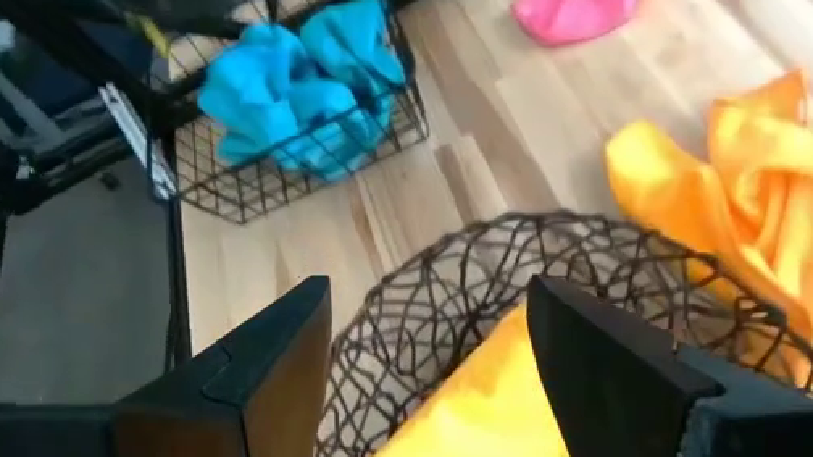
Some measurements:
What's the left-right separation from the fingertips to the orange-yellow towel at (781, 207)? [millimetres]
Right: 282 mm
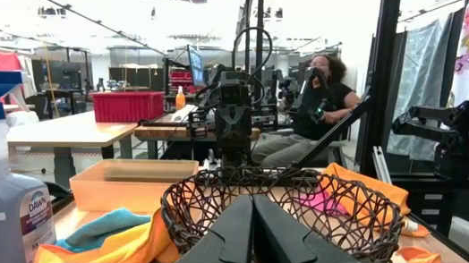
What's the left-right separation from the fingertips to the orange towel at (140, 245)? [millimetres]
Left: 127 mm
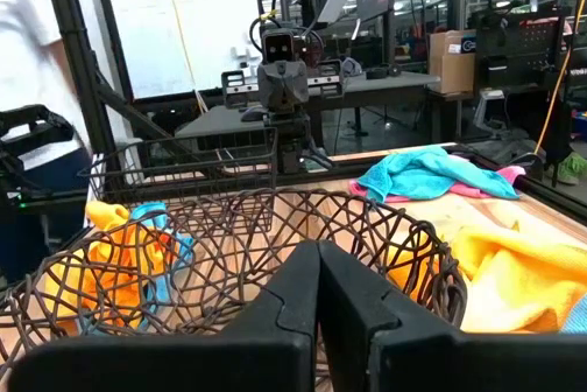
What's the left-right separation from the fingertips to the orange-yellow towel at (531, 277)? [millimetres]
Right: 216 mm
